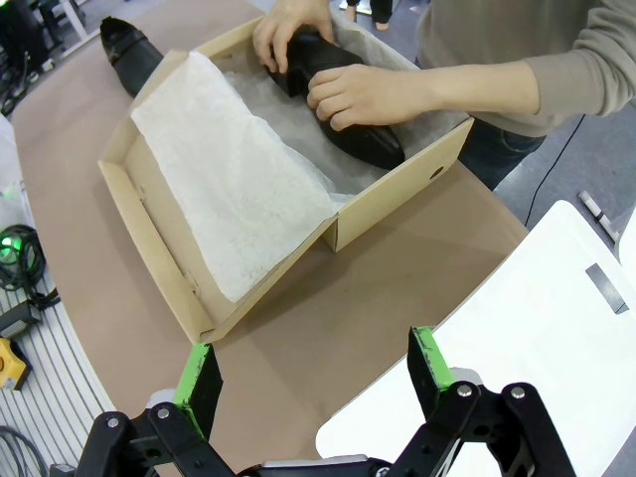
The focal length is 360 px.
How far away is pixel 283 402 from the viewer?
389mm

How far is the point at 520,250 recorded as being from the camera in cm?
29.9

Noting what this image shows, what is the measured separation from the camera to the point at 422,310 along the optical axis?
424 mm

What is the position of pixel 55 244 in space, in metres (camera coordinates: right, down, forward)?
(-0.422, -0.002, 0.467)

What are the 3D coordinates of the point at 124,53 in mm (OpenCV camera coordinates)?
(-353, -352, 521)

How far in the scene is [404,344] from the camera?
1.346ft

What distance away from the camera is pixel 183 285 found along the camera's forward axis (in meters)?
0.432

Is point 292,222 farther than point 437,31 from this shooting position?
No

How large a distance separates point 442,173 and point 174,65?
1.359 feet

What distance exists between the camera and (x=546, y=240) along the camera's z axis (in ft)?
1.050

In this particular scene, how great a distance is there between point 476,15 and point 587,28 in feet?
0.590

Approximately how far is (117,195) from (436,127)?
44.0 centimetres

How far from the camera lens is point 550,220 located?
313 mm

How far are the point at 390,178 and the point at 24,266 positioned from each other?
729mm

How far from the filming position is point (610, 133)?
5.364 feet

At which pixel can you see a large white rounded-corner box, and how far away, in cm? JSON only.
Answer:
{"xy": [517, 339], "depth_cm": 37.9}

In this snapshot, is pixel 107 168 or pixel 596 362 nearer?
pixel 596 362

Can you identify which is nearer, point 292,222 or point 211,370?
point 211,370

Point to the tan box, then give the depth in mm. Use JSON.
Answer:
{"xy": [160, 229], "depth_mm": 472}
